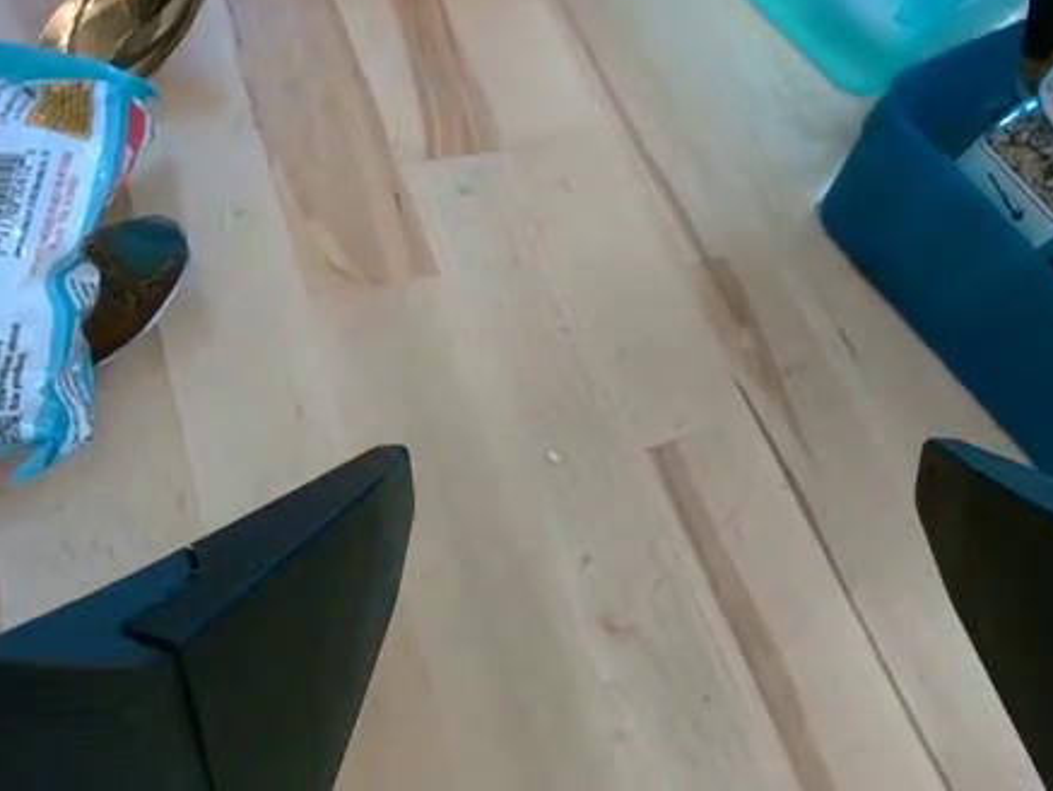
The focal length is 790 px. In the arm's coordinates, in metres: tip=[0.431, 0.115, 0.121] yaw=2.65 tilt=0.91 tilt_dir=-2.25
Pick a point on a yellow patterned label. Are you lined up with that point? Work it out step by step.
Yellow patterned label: pixel (66, 100)
Going straight down, the gripper lands at: (542, 651)
Gap right in the image ≈ -0.148 m
Gap up in the image ≈ 0.130 m
Image right, in the arm's axes = (cos(yaw), sin(yaw)) = (cos(2.65), sin(2.65)) = (-0.882, 0.472)
Image up, in the arm's axes = (-sin(yaw), cos(yaw)) = (-0.472, -0.882)
Move = gap right × image right + gap up × image up = -0.148 × (-0.882, 0.472) + 0.130 × (-0.472, -0.882) = (0.069, -0.185) m
Target = tip + move = (0.431, 0.115) + (0.069, -0.185) = (0.500, -0.070) m
Length of the move = √(0.069² + (-0.185)²) = 0.197 m
Lined up (within 0.02 m)? 0.197 ≥ 0.02, so no
